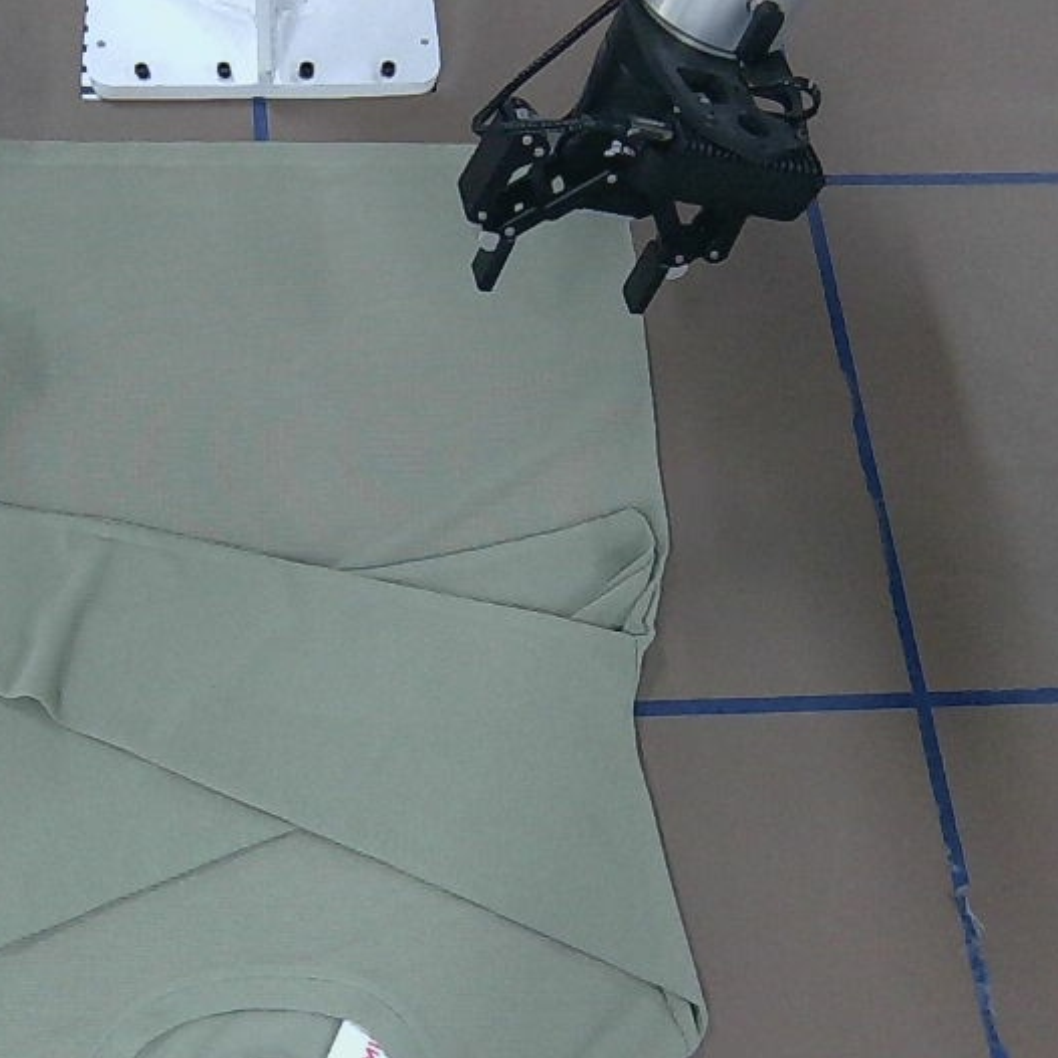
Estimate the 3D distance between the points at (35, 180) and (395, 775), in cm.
50.3
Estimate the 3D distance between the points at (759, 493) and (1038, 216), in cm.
32.8
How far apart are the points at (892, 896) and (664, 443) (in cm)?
31.3
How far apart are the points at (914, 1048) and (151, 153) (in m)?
0.759
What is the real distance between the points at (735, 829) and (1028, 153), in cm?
58.7
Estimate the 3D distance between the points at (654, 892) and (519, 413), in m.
0.323
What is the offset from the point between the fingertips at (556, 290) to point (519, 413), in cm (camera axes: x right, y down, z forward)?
-0.2, 5.3, 16.2
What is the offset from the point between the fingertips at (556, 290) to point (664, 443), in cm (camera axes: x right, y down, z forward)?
9.4, 7.4, 15.7
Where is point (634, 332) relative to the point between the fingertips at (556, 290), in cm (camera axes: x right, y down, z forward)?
8.0, -0.5, 19.1
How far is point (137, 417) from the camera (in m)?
0.915
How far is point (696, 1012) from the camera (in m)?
0.765
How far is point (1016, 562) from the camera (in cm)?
90.2
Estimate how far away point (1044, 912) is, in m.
0.810
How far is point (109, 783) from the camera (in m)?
0.805
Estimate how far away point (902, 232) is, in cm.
101.1
